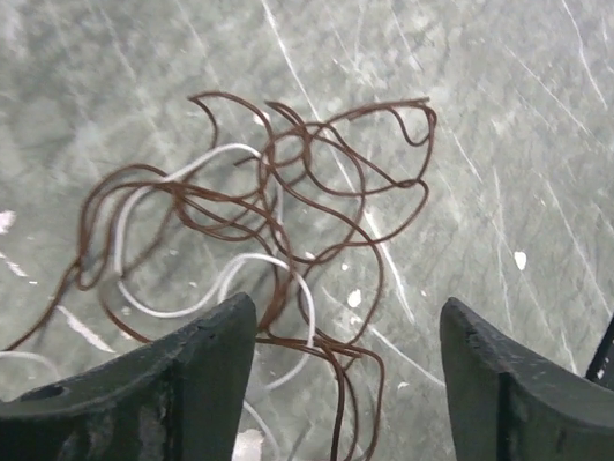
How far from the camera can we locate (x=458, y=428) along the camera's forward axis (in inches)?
4.51

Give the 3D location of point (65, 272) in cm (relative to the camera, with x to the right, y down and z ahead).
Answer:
(-8.9, 1.6, 19.7)

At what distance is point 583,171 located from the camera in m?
0.31

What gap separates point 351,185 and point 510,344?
0.513 ft

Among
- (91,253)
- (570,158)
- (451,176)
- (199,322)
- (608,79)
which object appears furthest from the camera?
(608,79)

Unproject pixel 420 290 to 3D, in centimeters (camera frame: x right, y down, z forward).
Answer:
(5.7, 3.0, 24.4)

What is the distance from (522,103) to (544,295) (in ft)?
0.40

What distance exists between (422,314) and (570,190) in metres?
0.14

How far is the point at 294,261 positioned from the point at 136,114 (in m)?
0.09

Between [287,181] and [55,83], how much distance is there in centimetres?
10.1

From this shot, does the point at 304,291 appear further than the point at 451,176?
No

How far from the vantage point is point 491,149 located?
284 mm

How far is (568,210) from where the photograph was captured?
0.29m

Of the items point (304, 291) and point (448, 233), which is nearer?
point (304, 291)

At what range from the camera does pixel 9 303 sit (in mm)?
189

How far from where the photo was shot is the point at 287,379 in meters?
0.21

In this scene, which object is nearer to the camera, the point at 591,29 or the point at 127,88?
the point at 127,88

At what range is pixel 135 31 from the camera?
9.12 inches

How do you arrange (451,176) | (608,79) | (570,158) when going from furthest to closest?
1. (608,79)
2. (570,158)
3. (451,176)

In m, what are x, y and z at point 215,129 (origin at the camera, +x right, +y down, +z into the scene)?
(-0.040, -0.045, 0.231)

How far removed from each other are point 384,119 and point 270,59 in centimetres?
6.5

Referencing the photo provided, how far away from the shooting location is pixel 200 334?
0.11m

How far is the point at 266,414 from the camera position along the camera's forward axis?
0.674ft
